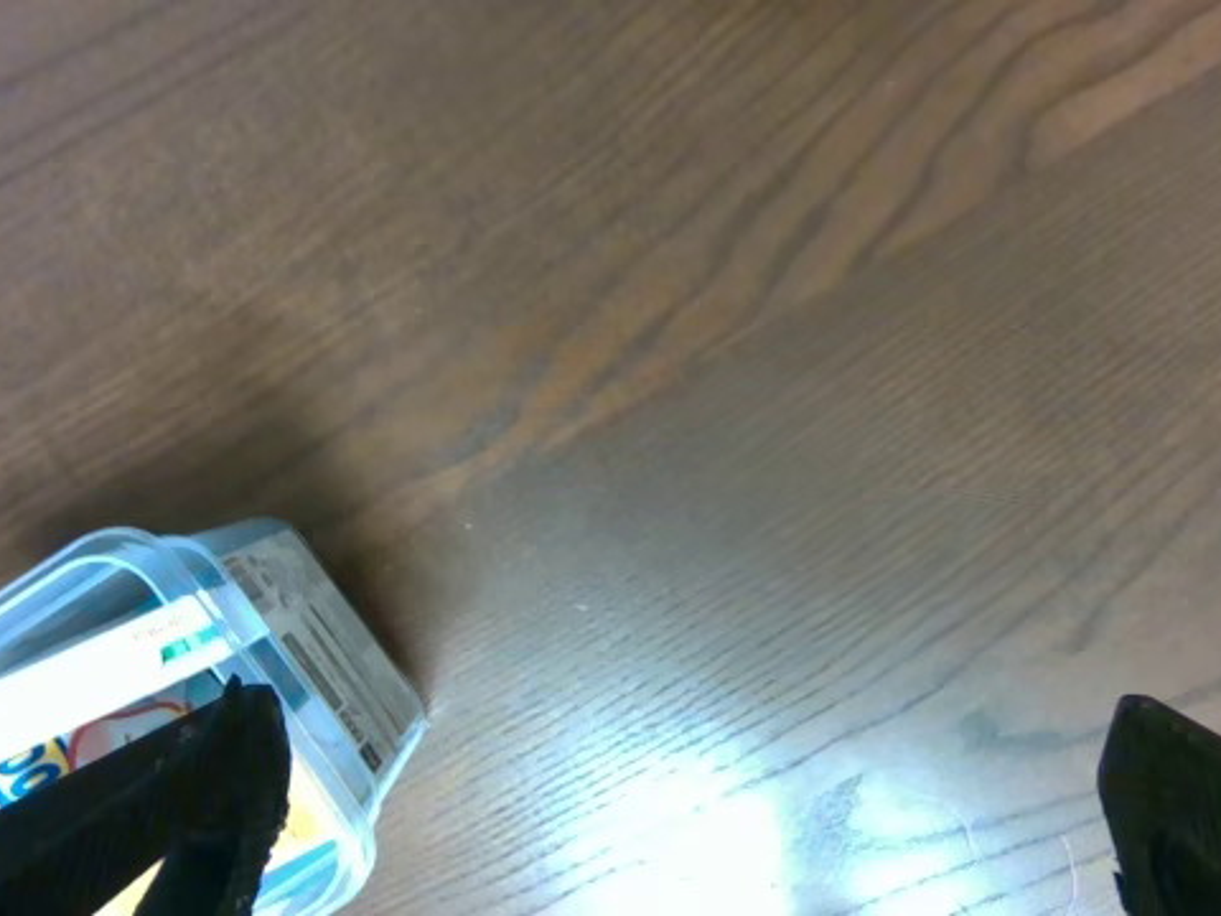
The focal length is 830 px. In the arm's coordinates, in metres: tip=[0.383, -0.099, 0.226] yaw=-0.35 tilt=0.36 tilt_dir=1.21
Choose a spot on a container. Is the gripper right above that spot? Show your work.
Container: at (232, 581)
Where the gripper would land: (692, 503)
Offset right in the image ~ -0.150 m
Offset up in the image ~ -0.018 m
Image right, in the arm's axes = (cos(yaw), sin(yaw)) = (cos(-0.35), sin(-0.35)) = (0.939, -0.343)
Image up, in the arm's axes = (-sin(yaw), cos(yaw)) = (0.343, 0.939)
Move = offset right * image right + offset up * image up = -0.150 * (0.939, -0.343) + (-0.018) * (0.343, 0.939) = (-0.147, 0.035) m
Goal = tip + move = (0.383, -0.099) + (-0.147, 0.035) = (0.236, -0.064) m
Distance to move = sqrt((-0.147)**2 + 0.035**2) = 0.151 m
Lined up (within 0.02 m)? 0.151 >= 0.02, so no
